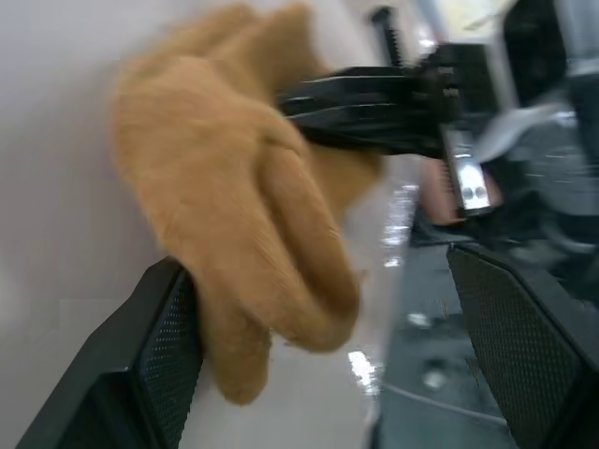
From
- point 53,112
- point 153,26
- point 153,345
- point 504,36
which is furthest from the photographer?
point 504,36

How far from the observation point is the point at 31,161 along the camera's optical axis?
0.255 feet

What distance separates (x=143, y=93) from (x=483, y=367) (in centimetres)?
10.1

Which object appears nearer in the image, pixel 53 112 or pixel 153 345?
pixel 153 345

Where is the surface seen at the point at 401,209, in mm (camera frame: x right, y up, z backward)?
(68, 12, -247)

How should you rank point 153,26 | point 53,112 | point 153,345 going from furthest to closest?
point 153,26 > point 53,112 > point 153,345

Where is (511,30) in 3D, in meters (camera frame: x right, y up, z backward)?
(0.082, 0.076, -0.141)

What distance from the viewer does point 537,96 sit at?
13.7cm

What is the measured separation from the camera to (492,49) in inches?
6.04

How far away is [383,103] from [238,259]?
4.40 inches

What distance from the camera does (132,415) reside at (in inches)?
2.37

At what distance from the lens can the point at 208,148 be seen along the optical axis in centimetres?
7.9

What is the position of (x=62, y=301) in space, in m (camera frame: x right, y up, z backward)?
(-0.048, -0.015, -0.073)

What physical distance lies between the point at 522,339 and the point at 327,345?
3.8 centimetres

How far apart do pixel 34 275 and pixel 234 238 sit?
0.040 meters

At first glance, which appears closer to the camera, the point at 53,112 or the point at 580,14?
the point at 53,112

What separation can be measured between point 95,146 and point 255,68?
2.62 inches

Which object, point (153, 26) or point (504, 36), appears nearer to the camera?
point (153, 26)

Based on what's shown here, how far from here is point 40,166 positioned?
0.078 meters

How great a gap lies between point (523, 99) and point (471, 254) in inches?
3.59

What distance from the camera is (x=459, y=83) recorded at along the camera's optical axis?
15.0 centimetres

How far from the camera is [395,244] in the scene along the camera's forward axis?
226 mm

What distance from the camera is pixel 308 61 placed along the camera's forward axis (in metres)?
0.151
